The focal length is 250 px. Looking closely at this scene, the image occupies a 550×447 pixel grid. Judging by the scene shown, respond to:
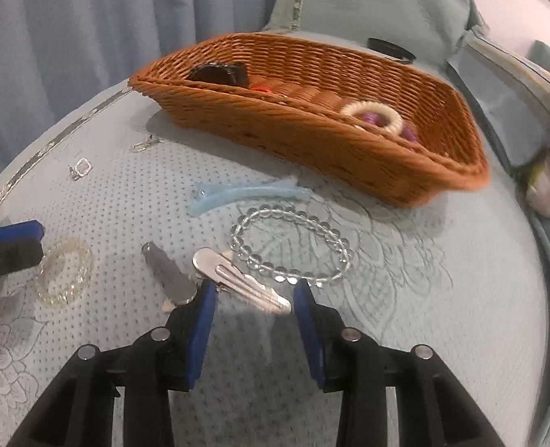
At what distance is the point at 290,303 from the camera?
0.122 meters

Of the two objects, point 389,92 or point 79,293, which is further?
point 389,92

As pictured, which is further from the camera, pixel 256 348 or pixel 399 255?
pixel 399 255

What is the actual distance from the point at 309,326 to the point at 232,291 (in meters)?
0.049

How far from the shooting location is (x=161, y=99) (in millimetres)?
175

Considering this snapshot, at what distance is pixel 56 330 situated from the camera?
97 millimetres

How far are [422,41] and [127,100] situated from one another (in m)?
0.988

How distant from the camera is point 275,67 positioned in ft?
0.888

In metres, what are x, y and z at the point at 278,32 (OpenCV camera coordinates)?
(0.028, -0.690, 0.720)

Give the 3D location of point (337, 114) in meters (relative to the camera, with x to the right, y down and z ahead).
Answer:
(0.033, -0.057, 0.122)

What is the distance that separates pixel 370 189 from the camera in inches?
6.57

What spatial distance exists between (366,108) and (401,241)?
116mm

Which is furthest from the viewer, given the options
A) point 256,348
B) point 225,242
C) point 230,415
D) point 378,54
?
point 378,54

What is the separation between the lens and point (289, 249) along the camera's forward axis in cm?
14.2

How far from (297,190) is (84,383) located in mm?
148

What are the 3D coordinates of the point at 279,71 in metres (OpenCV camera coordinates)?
(0.009, -0.188, 0.271)

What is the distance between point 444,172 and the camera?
0.103m

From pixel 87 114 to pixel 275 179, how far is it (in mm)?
325

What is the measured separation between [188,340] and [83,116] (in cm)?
38.2

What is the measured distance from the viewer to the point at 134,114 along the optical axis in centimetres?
24.7

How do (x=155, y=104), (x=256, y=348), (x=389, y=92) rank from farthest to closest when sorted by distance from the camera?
(x=155, y=104) > (x=389, y=92) > (x=256, y=348)

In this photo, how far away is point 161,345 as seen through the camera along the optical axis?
6.8cm

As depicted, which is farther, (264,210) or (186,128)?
(186,128)
